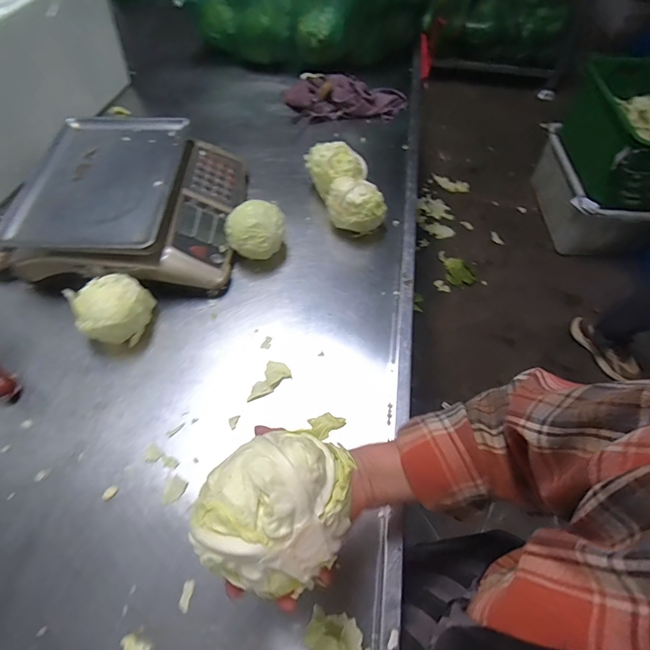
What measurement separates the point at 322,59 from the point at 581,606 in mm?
1177

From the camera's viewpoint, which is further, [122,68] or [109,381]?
[122,68]

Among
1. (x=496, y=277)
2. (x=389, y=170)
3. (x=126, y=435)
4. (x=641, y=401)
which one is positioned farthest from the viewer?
(x=496, y=277)

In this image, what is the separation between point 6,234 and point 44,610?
0.517 m

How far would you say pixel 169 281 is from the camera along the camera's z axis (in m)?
0.634

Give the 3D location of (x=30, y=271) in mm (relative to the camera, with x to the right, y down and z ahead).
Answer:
(-476, -86, 631)

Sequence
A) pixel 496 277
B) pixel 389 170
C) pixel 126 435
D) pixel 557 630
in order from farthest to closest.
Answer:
pixel 496 277 → pixel 389 170 → pixel 126 435 → pixel 557 630

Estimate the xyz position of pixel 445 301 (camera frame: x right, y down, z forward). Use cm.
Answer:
(50.4, -9.6, 163.4)

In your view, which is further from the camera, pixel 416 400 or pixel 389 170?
pixel 416 400

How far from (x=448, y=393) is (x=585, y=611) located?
1250 mm

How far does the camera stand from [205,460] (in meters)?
0.528

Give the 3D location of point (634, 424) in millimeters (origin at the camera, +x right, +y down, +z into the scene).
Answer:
(193, 62, 243)

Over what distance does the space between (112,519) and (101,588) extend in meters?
0.074

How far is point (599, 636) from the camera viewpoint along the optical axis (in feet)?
0.601

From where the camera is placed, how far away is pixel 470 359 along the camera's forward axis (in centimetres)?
150.6

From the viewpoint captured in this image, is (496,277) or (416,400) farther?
(496,277)

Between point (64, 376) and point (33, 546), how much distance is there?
0.230 metres

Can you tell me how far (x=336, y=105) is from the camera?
3.041ft

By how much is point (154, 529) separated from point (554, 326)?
155.8 cm

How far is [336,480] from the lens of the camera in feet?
0.883

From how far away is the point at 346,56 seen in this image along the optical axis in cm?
101.4

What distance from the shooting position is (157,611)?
44.5cm

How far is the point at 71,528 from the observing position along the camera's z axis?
48.4cm
